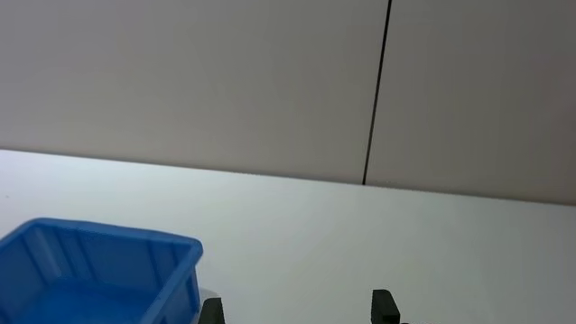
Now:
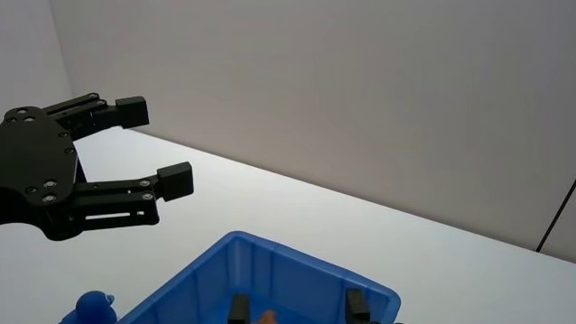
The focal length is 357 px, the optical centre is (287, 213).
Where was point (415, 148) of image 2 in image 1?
[237, 109]
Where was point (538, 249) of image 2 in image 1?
[364, 182]
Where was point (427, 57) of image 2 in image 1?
[219, 17]
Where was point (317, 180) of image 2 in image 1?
[158, 159]
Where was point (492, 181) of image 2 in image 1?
[309, 127]
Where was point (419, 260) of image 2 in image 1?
[254, 212]
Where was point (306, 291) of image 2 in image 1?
[123, 263]
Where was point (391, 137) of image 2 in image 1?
[212, 102]
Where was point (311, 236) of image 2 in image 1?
[148, 213]
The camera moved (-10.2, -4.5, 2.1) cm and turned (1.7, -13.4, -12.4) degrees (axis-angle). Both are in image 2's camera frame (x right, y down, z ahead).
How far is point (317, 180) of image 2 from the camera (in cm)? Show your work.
In image 1: (158, 159)
Lens distortion: small
With the camera's turn undone = (158, 159) rotated by (-1.7, 13.4, 12.4) degrees = (259, 156)
Parallax in x = 259 − 317 = -58 px
Pixels from centre = 259 − 287 = -28 px
Depth = (focal length × move right − pixels from centre × move ahead) / parallax = (357 × (-10.2) − (-28) × 2.1) / (-58) = (-3641.4 − (-58.8)) / (-58) = -3582.6 / (-58) = 61.8 cm
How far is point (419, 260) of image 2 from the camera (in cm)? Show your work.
In image 1: (254, 212)
Lens distortion: small
With the camera's turn undone = (254, 212) rotated by (-1.7, 13.4, 12.4) degrees = (337, 225)
Parallax in x = 337 − 419 = -82 px
Pixels from centre = 337 − 287 = 50 px
Depth = (focal length × move right − pixels from centre × move ahead) / parallax = (357 × (-10.2) − 50 × 2.1) / (-82) = (-3641.4 − 105) / (-82) = -3746.4 / (-82) = 45.7 cm
